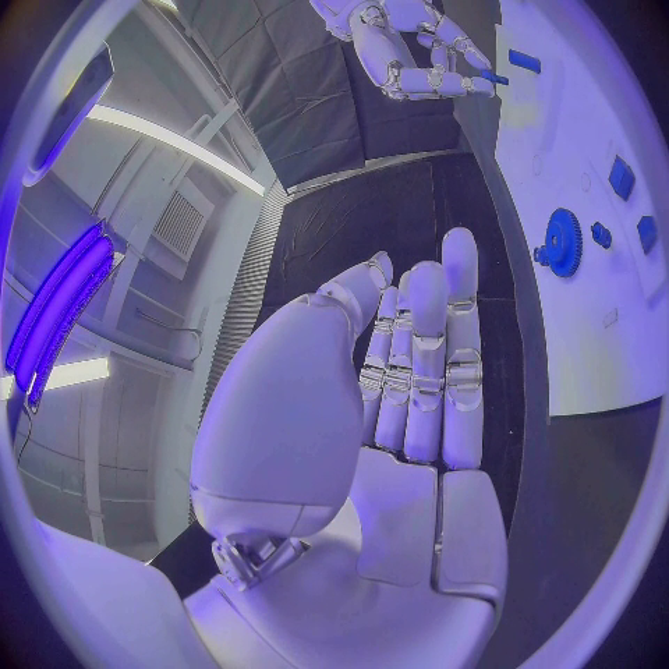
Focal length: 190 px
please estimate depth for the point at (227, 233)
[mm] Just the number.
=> 1629
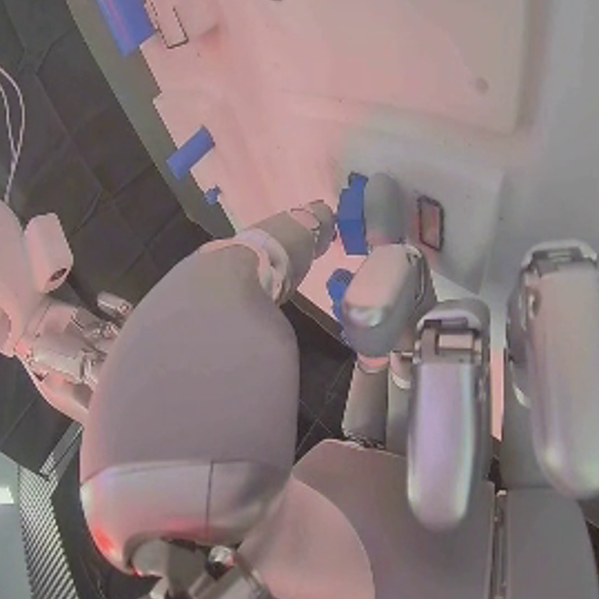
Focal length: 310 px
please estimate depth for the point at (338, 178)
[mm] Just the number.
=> 145
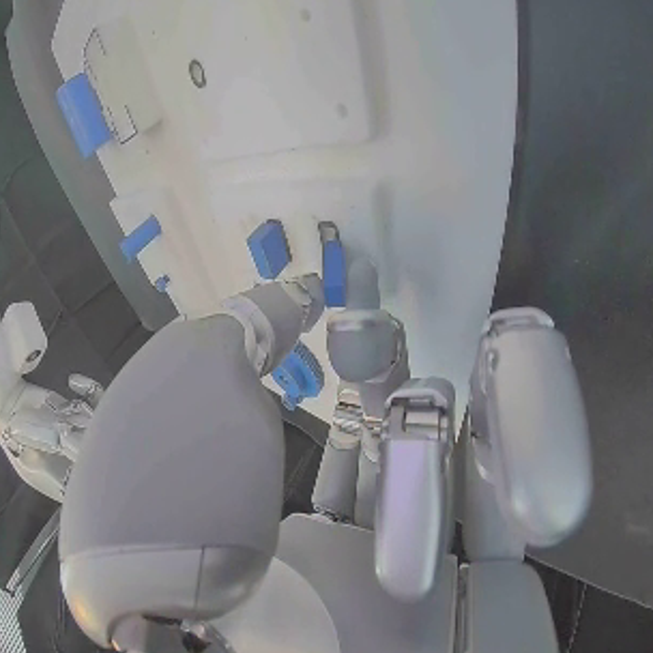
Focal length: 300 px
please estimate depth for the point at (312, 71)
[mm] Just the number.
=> 95
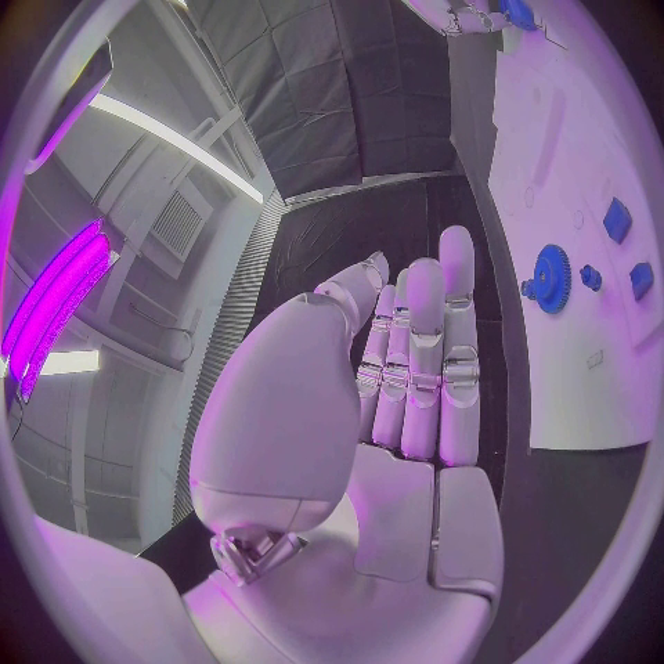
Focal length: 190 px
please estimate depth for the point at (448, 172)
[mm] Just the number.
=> 999
